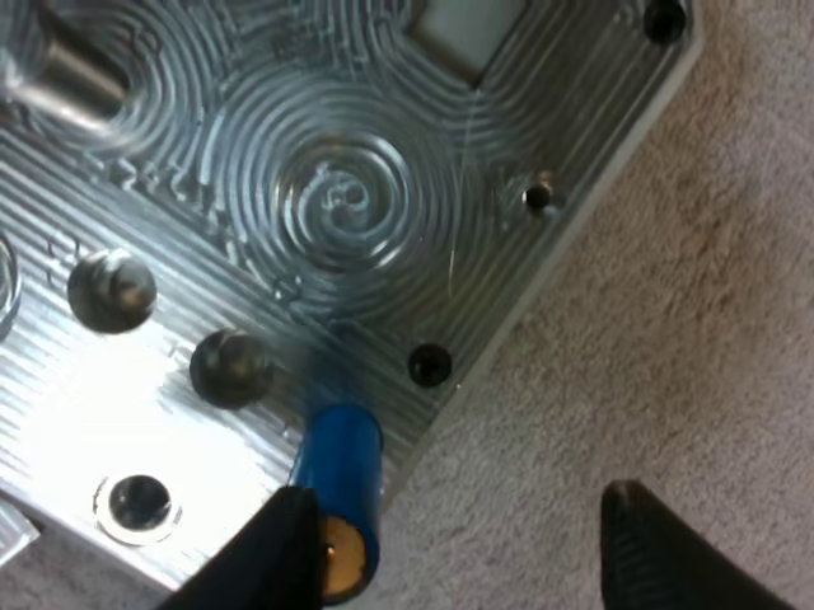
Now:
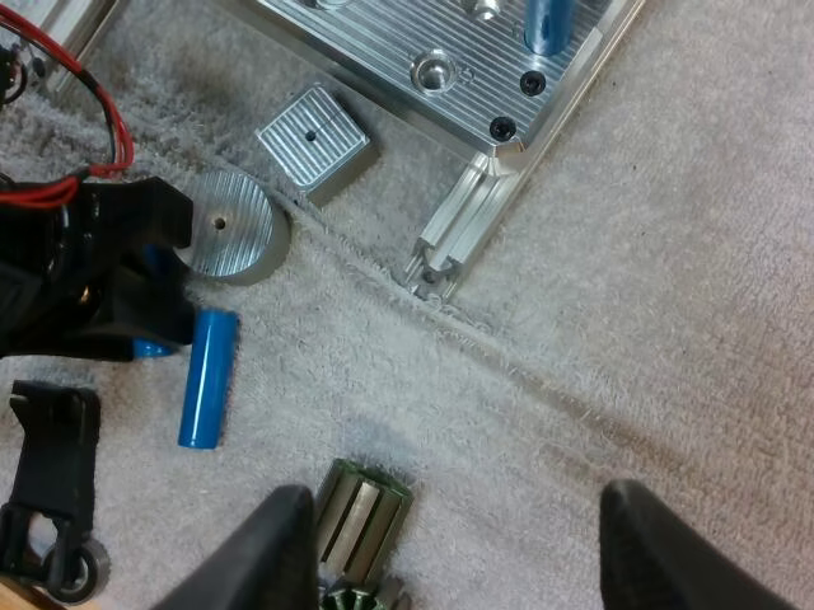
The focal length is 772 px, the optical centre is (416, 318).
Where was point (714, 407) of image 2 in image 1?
out of view
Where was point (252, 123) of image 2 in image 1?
out of view
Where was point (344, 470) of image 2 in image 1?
out of view
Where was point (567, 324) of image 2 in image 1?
out of view
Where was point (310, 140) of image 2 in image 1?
out of view
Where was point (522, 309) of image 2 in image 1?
out of view
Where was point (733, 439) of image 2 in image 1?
out of view
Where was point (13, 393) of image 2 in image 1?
out of view
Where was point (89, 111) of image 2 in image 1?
out of view
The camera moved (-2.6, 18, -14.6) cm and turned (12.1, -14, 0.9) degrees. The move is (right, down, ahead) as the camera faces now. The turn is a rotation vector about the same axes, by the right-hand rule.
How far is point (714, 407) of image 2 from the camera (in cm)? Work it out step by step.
In image 1: out of view, so can't triangulate
Depth by eye ≈ 34.3 cm
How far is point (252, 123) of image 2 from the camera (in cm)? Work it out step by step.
In image 1: out of view, so can't triangulate
Depth by eye ≈ 37.9 cm
